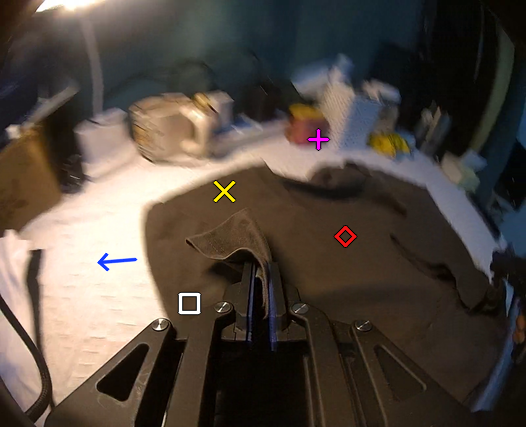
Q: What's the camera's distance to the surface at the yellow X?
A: 22.5 cm
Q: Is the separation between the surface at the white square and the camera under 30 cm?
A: Yes
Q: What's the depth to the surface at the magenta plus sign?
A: 33.1 cm
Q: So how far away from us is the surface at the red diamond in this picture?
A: 20.3 cm
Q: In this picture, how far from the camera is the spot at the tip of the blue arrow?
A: 14.5 cm
